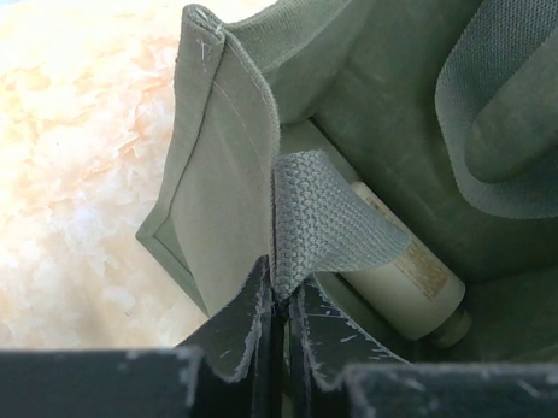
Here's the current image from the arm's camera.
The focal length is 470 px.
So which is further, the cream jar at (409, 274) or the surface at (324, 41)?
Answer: The cream jar at (409, 274)
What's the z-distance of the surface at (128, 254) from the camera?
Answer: ~38.5 centimeters
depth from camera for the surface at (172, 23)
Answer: ~45.9 centimeters
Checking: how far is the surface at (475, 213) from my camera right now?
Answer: ~36.5 centimeters
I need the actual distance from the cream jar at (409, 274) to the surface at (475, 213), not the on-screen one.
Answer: ~7.0 centimeters
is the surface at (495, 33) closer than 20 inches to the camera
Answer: Yes
